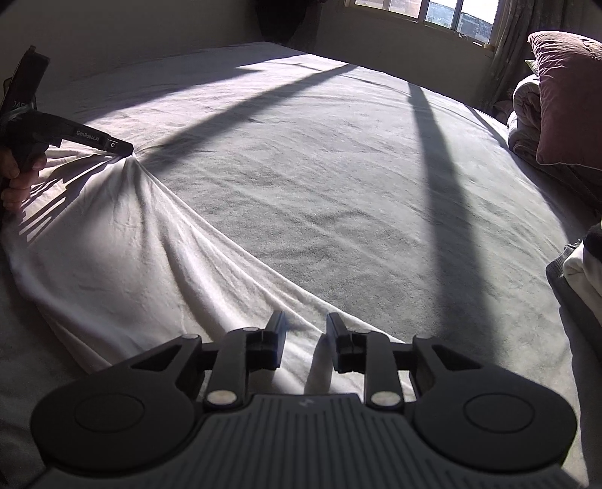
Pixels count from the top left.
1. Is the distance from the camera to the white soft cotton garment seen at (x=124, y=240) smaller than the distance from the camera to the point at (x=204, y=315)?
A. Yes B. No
B
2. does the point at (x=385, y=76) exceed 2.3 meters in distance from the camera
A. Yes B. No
B
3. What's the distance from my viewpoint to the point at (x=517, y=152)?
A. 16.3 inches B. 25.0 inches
B
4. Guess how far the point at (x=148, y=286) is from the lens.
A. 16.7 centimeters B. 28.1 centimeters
A
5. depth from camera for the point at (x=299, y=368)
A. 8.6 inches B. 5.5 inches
B
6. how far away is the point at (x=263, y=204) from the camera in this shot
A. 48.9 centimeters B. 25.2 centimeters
B
